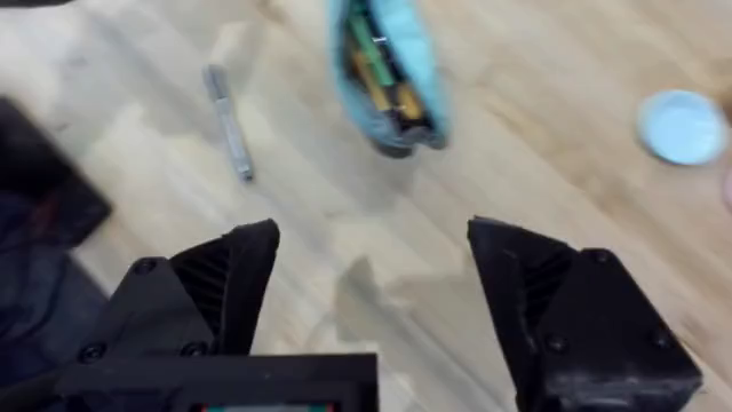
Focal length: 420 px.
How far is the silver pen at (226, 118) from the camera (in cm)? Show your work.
Actual size ≈ 14.1 cm
Opposite edges: (211, 66), (245, 180)
Size in the image = √((245 - 211)² + (180 - 66)²) = 119 px
Distance from the camera = focal length · actual size / size in the image = 420 · 14.1 / 119 = 49.8 cm
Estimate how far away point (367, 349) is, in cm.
44.3
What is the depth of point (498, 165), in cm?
45.8
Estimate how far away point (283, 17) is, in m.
0.495
